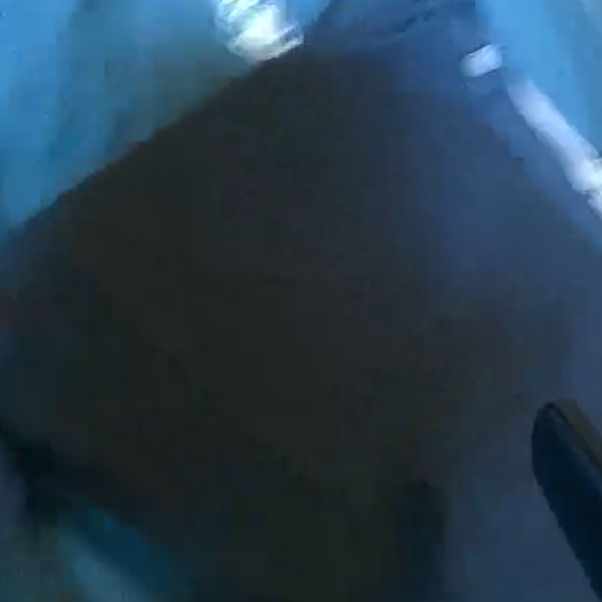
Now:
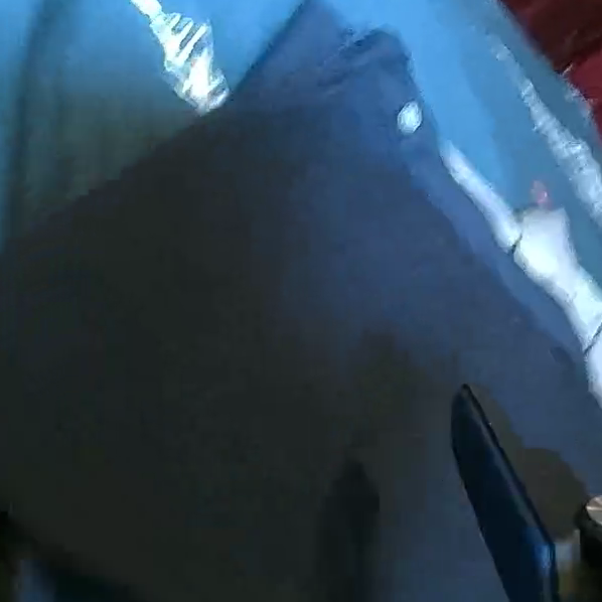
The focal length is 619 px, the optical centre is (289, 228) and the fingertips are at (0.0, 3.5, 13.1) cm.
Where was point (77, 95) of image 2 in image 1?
[131, 50]
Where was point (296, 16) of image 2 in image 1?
out of view
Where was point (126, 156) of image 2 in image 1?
[187, 104]
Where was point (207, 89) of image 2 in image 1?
[278, 34]
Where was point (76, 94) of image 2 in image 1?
[130, 49]
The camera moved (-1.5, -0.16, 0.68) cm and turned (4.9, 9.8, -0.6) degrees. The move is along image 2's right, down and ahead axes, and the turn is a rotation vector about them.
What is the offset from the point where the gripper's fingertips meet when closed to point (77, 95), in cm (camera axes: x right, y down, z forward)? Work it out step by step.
Same point in image 1: (131, 50)
Lens distortion: too large to triangulate
Depth by eye ≈ 14.6 cm
Right of the camera ≈ -5.3 cm
Down from the camera ≈ -3.4 cm
Offset = (right, down, depth) − fingertips = (-5.3, -3.4, 14.6) − (0.0, 3.5, 13.1) = (-5.3, -6.9, 1.5) cm
Is that point where the fingertips would close? no
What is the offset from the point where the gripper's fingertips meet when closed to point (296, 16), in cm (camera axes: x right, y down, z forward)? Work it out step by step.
Same point in image 1: out of view, so can't triangulate
Depth by eye ≈ 26.9 cm
Right of the camera ≈ 0.3 cm
Down from the camera ≈ -9.6 cm
Offset = (right, down, depth) − fingertips = (0.3, -9.6, 26.9) − (0.0, 3.5, 13.1) = (0.3, -13.1, 13.8) cm
Is that point where the fingertips would close? no
